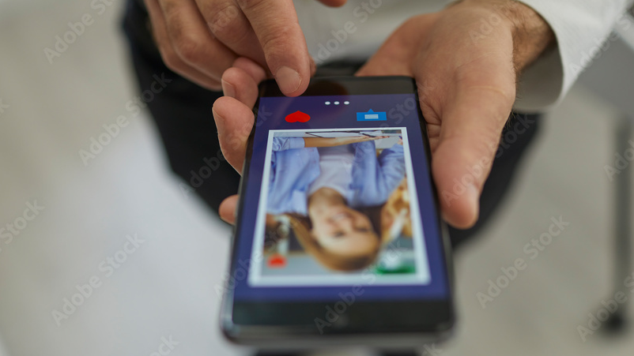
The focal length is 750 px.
> Compared to 0.2 meters, is the smartphone wider?
[1] Yes
[2] No
[2]
> Camera-to-smartphone range?
[1] 0.29 meters
[2] 0.62 meters
[1]
